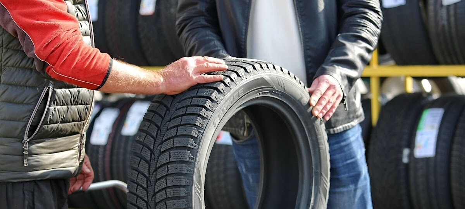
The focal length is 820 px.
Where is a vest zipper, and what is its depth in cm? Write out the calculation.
Pixel: (40, 123)
Edge pixels: (23, 165), (50, 82)
Size in pixels = √((50 - 23)² + (165 - 82)²) = 87 px
True size ≈ 18.2 cm
Depth = focal length · true size / size in pixels = 820 · 18.2 / 87 = 171.5 cm
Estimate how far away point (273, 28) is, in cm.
198.1
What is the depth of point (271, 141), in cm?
194.8
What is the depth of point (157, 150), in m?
1.641
